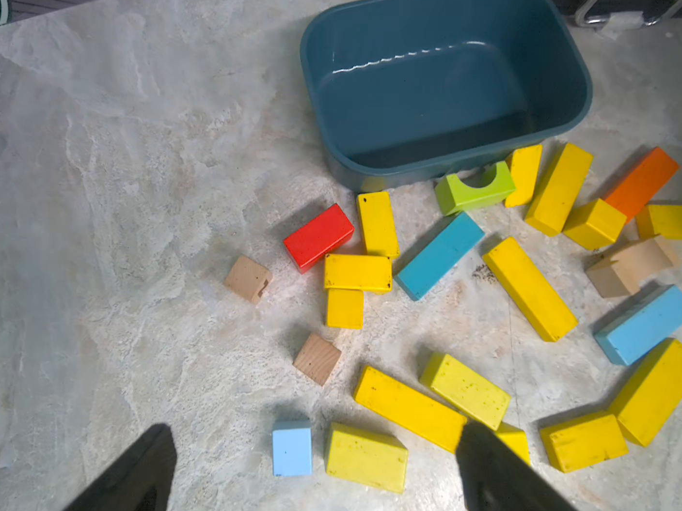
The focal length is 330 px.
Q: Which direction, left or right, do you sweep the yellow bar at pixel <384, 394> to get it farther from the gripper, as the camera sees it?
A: right
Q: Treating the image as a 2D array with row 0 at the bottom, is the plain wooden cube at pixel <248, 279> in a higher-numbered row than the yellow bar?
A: yes
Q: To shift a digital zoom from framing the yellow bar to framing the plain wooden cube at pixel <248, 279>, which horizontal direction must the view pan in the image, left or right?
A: left
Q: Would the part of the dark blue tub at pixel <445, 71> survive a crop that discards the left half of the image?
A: yes
